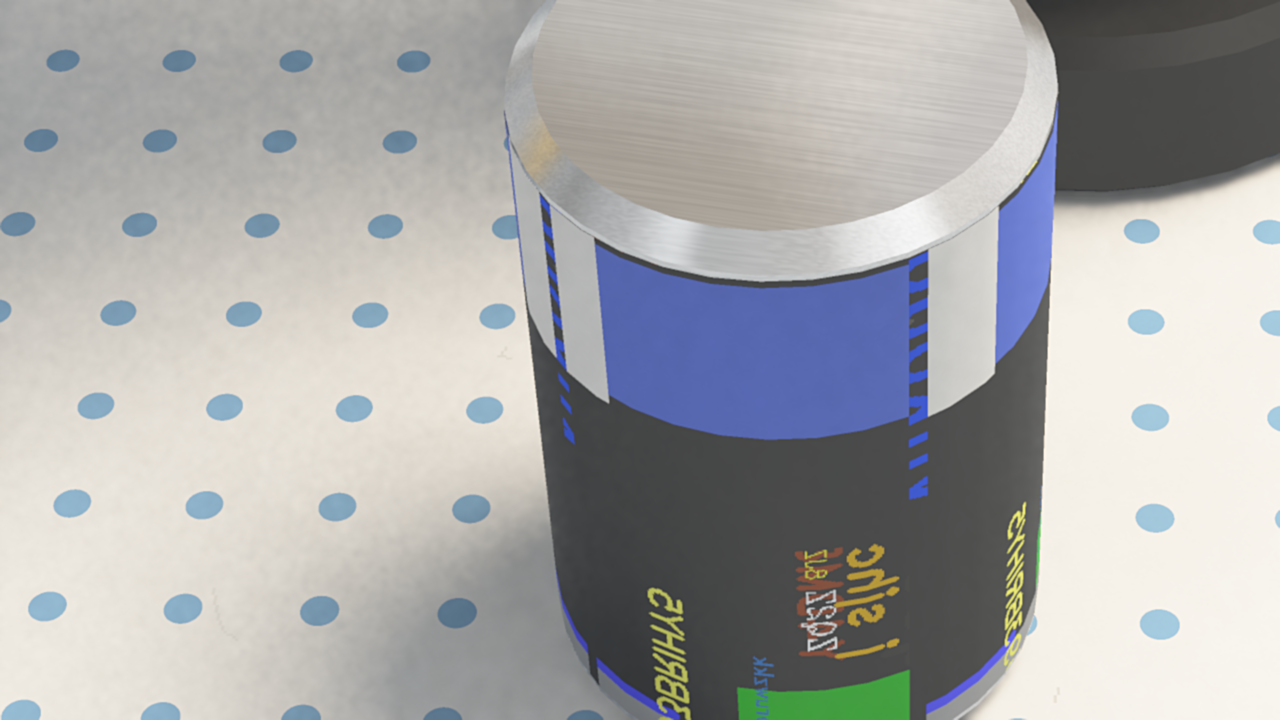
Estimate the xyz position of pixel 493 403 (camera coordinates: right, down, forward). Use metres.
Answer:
(-0.024, 0.007, 0.575)

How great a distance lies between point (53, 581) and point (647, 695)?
0.103 meters

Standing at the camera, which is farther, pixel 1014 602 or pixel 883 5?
pixel 1014 602

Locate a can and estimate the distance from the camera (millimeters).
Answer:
[789,344], 450 millimeters

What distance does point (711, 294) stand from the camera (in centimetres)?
44.5

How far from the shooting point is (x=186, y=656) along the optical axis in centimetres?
54.1

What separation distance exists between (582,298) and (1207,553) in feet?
0.436

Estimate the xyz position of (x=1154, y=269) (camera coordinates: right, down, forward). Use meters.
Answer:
(0.087, -0.015, 0.588)

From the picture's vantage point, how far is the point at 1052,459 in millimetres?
559

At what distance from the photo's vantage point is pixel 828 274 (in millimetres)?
441

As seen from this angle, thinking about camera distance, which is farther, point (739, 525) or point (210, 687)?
point (210, 687)

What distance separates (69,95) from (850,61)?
217mm

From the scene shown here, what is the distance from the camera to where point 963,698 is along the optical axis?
20.31 inches

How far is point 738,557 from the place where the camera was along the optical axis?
1.579 feet

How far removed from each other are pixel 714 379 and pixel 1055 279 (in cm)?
14.5

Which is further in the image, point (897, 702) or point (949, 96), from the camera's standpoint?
point (897, 702)

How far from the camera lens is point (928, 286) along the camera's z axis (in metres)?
0.449

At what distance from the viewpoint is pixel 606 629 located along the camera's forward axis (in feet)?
1.679
